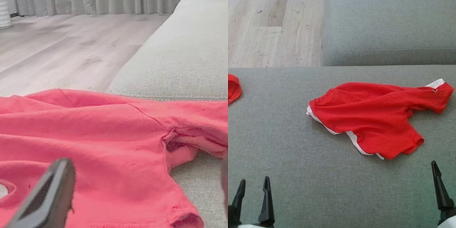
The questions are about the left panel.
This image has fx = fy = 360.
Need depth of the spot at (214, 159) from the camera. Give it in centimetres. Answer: 32.6 cm
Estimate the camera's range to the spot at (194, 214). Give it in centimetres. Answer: 24.5 cm
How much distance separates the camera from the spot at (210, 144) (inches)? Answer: 12.2 in
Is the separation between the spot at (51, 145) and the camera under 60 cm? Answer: yes
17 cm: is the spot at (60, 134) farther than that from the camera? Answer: yes
